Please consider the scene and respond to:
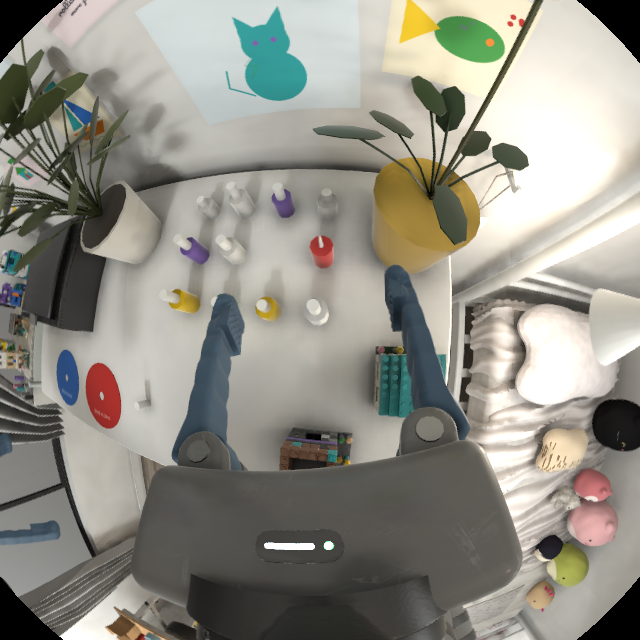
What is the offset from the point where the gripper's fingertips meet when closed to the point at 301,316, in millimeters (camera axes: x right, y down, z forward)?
(-15, 11, 117)

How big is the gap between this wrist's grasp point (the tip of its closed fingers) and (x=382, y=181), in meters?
0.134

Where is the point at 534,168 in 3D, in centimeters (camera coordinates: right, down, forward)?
(31.5, -22.3, 21.5)

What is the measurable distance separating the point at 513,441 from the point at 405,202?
2.627 ft

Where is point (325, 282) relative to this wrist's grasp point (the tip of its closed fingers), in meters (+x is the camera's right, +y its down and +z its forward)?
(0.013, -0.030, 0.120)

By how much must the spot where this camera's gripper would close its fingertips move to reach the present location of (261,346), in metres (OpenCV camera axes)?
(-0.064, 0.048, 0.117)

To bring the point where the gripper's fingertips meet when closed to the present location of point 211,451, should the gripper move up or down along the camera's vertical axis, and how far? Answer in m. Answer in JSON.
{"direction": "down", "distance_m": 0.060}

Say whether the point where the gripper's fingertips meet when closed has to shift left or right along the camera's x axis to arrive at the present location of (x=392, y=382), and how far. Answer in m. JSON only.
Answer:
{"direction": "right", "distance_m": 0.078}

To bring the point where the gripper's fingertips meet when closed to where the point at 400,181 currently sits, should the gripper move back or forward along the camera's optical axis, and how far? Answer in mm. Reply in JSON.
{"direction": "forward", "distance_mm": 25}

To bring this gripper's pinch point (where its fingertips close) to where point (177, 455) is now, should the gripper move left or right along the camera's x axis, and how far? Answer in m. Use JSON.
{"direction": "left", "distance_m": 0.046}

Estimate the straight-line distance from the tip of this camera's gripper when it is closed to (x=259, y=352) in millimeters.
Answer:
145

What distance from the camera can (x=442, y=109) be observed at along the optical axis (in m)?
0.140

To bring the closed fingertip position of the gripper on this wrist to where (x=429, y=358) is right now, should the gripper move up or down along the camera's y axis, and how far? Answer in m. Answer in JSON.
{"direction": "down", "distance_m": 0.031}

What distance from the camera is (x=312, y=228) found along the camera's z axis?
0.306m

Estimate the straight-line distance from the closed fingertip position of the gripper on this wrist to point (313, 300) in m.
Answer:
0.056

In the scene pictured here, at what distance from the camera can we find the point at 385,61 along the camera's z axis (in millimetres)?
141

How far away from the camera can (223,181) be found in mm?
329

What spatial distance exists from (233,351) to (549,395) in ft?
2.490

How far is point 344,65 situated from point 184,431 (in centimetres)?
31.8

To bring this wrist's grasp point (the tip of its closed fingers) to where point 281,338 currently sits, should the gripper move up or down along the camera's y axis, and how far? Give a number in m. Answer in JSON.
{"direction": "down", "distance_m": 0.038}
